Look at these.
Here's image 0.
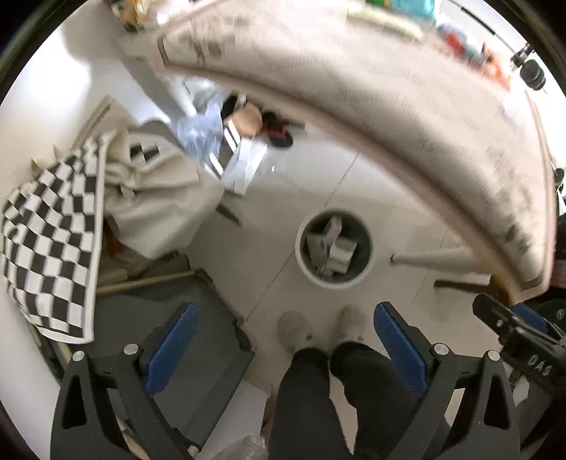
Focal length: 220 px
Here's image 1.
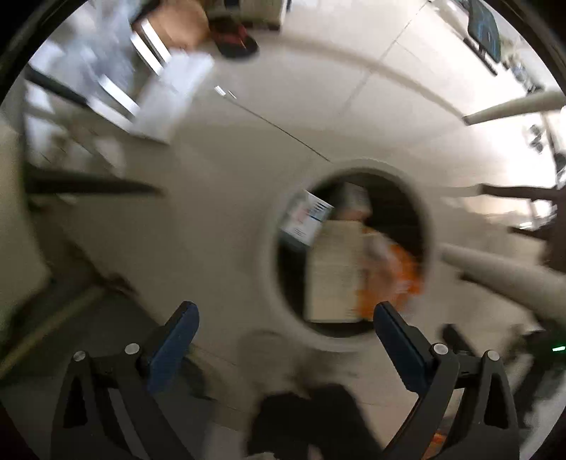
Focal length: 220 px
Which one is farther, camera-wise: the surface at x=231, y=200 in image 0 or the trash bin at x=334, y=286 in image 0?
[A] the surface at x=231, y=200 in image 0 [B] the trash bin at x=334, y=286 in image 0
A
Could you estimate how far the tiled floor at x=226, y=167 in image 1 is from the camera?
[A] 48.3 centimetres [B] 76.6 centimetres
A
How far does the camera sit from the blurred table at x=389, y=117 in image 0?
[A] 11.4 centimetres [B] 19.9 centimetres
B
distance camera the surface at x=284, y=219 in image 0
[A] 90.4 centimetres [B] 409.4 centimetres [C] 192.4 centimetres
A
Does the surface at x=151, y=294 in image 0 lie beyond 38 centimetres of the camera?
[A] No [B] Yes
B
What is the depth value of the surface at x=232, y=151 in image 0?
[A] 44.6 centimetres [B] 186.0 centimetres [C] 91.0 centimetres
C
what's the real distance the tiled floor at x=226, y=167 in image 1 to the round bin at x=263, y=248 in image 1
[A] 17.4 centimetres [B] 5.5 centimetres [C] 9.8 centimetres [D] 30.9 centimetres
D
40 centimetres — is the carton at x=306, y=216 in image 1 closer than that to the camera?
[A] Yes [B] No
A
